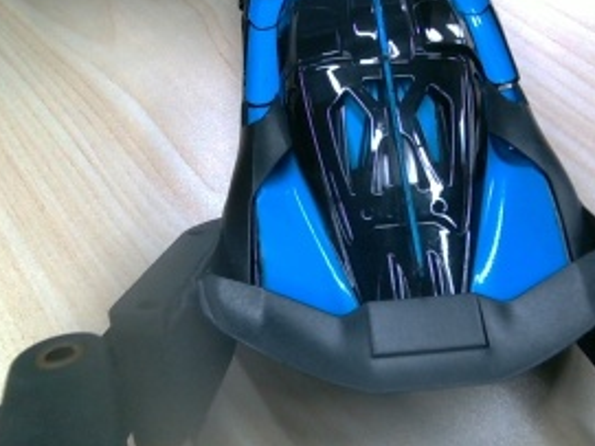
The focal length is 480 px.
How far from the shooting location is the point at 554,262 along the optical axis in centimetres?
7.3

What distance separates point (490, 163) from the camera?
0.285 feet

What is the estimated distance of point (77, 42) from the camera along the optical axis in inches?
6.34

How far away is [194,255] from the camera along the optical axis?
0.08m

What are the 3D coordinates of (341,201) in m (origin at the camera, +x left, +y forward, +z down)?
(-0.008, 0.086, -0.004)

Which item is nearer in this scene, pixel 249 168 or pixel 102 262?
pixel 249 168

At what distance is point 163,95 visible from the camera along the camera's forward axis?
14.5cm

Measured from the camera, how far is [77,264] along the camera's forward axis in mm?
120

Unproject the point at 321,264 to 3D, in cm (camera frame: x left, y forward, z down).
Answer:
(-0.4, 8.1, 0.7)

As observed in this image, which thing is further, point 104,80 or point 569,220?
point 104,80

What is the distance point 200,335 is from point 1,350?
6.2 centimetres

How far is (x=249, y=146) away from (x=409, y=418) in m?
0.06

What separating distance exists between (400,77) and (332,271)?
0.135 feet

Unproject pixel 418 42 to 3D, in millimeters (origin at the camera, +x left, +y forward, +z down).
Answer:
(-25, 95, -37)

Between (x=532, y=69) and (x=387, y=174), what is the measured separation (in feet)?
0.26

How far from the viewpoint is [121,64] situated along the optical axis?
0.15m

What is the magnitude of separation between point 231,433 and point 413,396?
37 millimetres

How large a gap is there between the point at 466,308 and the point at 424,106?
0.04 meters

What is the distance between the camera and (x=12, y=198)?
0.434ft

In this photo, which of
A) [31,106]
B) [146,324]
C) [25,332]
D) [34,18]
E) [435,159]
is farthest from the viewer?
[34,18]

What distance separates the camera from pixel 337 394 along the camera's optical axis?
96 millimetres

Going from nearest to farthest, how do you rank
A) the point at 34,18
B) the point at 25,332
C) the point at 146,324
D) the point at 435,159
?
the point at 146,324 → the point at 435,159 → the point at 25,332 → the point at 34,18
